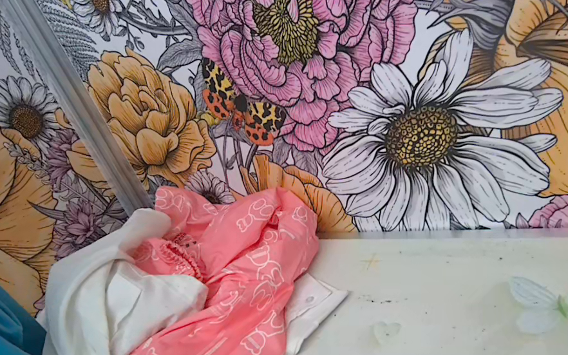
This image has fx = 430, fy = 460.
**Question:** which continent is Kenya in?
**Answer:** Kenya is in Africa.

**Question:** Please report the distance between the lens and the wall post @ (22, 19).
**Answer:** 83.6 centimeters

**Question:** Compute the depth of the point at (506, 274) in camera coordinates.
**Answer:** 47.5 centimeters

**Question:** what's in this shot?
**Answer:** A bundle of pink and white fabric sits on a pale surface in front of a wall covered in a big floral print, with a grey post on the left and a bit of blue at the lower left edge.

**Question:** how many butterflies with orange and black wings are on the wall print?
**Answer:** Just one.

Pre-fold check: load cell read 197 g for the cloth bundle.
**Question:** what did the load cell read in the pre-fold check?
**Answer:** It read 197 g.

